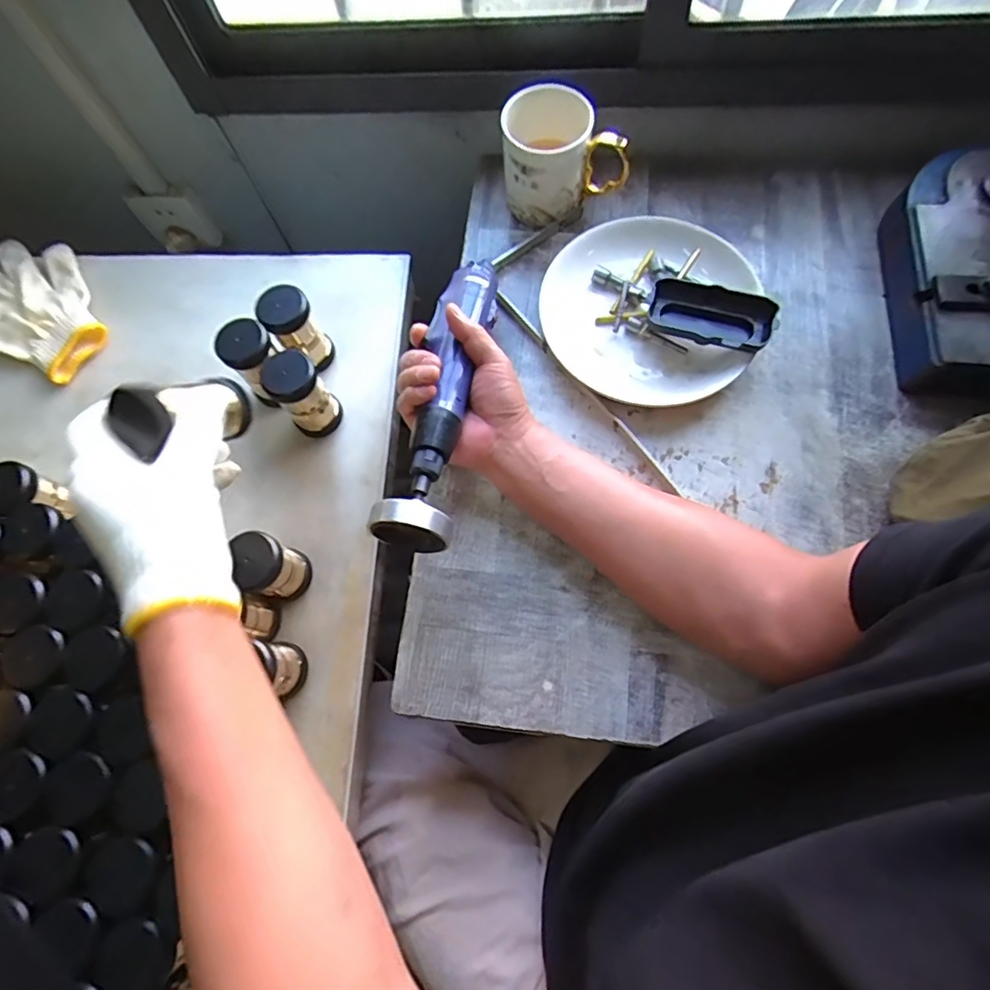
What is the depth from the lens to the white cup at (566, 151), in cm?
55.1
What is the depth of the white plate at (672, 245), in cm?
52.4
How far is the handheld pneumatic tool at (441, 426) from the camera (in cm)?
45.8
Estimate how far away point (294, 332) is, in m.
0.496
